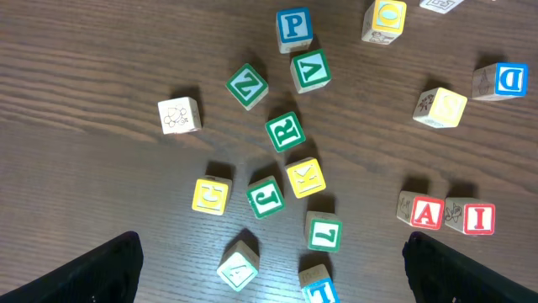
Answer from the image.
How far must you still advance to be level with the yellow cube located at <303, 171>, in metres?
0.151 m

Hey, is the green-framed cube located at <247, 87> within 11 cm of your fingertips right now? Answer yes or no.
no

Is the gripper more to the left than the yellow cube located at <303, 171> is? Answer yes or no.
yes

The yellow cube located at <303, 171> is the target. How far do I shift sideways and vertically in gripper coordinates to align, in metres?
0.031 m to the right, 0.057 m down

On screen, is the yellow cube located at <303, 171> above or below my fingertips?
above

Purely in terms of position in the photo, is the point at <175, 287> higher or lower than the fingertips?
lower

